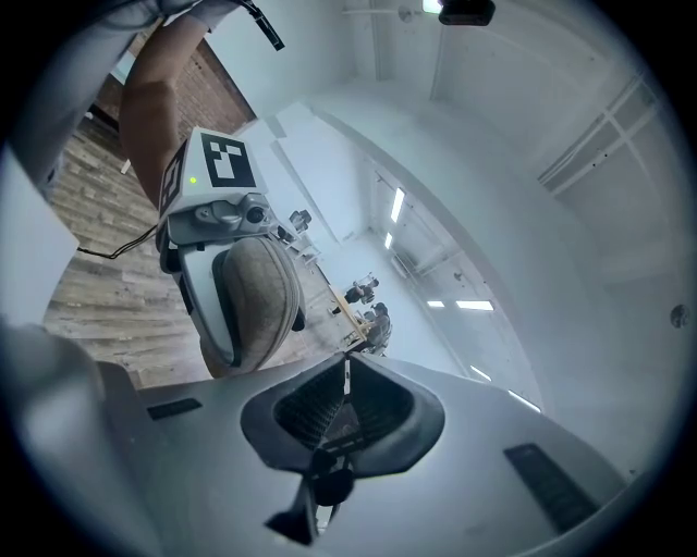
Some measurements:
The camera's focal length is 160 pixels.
Q: What is the Euclidean distance between point 380,176 and point 361,347? Measure in cm. A rough figure will do.
A: Approx. 390 cm
Q: Compute the norm of the vector from point 456,213 to point 399,160. Measure in cm. A rough figure will do.
A: Approx. 71 cm
Q: From where this photo was taken, how far away is point 361,347? Measure in cm. A rough figure will do.
A: Approx. 293 cm
Q: I want to know how far point 375,256 is from the camera. Measure in cm. A rough figure will do.
A: Approx. 583 cm
Q: For my depth test, please say which of point 456,213 and point 395,281 is the farther object.
A: Point 395,281
Q: How far away from the viewer does point 380,176 sit? Measure in cm. A rough figure will do.
A: Approx. 370 cm
Q: How long would a straight line from point 395,281 to point 375,256 be? Measure in cm. A rough figure will do.
A: Approx. 115 cm
